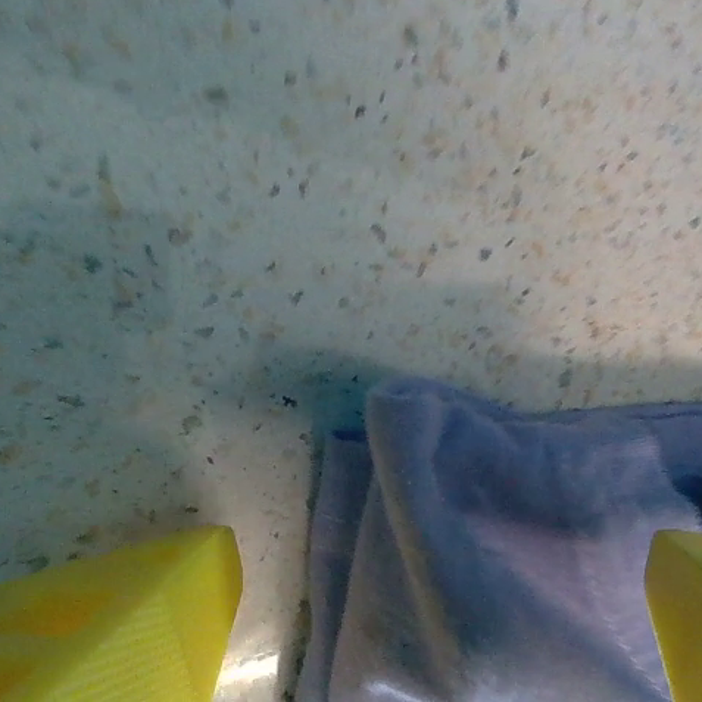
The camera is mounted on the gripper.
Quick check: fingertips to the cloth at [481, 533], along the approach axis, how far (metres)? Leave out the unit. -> 0.020
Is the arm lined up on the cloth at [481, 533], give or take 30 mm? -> yes
